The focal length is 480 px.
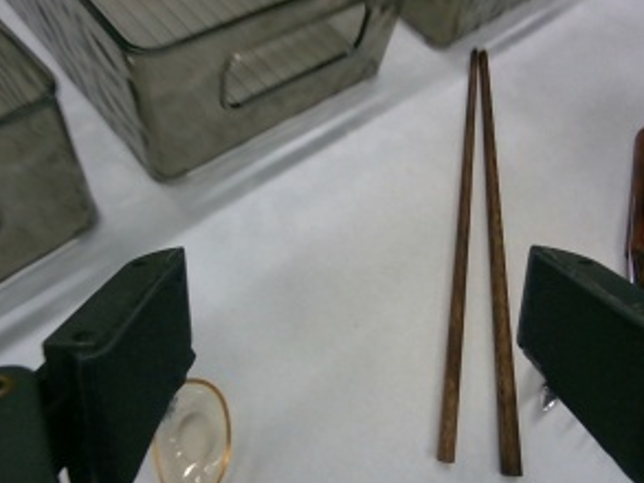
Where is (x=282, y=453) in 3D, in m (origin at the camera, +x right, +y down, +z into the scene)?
(-0.015, 0.078, 0.175)

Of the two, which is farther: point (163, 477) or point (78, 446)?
point (163, 477)

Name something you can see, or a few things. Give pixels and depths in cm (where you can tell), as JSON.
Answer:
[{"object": "chopsticks", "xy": [497, 264], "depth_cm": 22.9}, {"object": "clear amber spoon", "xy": [192, 440]}]

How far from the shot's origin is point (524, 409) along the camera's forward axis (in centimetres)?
19.9

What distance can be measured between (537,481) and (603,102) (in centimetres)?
24.4

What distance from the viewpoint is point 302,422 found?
0.595 feet

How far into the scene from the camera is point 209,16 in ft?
0.922

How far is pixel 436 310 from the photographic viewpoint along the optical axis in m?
0.214

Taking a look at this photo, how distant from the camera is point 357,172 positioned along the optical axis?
246 millimetres

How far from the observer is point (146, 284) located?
0.081 metres

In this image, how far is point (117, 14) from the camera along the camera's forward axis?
269 millimetres

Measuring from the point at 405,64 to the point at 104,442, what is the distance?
0.278 metres

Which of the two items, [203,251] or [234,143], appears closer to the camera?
[203,251]

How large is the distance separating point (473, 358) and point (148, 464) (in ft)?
0.444

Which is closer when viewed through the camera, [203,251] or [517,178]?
[203,251]

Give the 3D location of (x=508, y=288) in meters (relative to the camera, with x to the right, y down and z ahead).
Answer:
(0.089, 0.022, 0.226)

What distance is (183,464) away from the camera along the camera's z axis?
0.167 m

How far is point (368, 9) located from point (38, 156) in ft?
0.511
